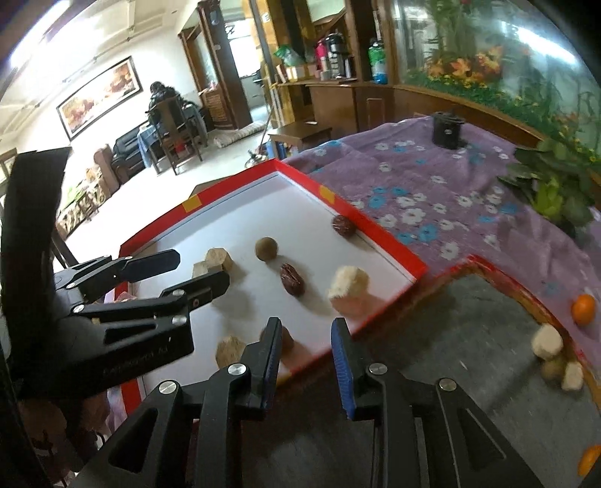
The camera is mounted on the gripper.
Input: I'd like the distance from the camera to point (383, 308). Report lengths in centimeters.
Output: around 14.4 cm
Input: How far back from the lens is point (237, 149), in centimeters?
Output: around 247.7 cm
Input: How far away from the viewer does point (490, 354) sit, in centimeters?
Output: around 12.2 cm
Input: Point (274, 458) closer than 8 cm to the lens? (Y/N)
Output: N
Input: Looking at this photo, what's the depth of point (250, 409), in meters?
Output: around 0.065 m
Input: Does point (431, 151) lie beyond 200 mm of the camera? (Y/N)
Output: Y
